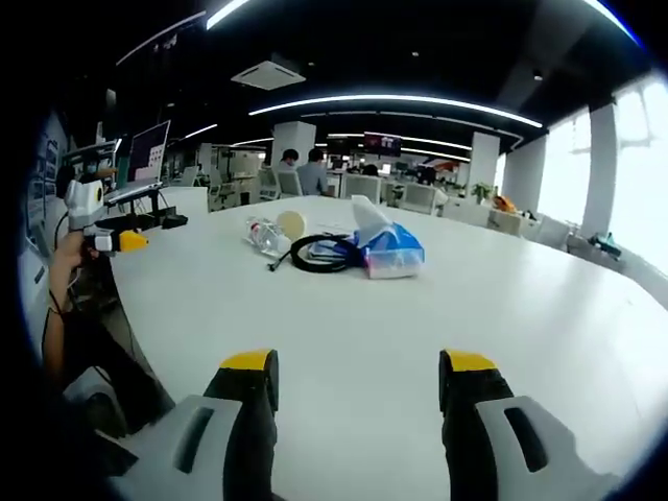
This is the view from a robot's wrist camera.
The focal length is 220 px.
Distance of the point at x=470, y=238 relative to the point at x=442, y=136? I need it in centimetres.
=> 543 cm
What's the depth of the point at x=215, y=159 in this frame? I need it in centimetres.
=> 464 cm
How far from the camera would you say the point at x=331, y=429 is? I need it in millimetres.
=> 128 mm
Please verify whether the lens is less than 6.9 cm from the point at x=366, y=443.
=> no
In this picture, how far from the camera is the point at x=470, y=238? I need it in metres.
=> 0.75 m
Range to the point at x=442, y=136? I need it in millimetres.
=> 4809 mm
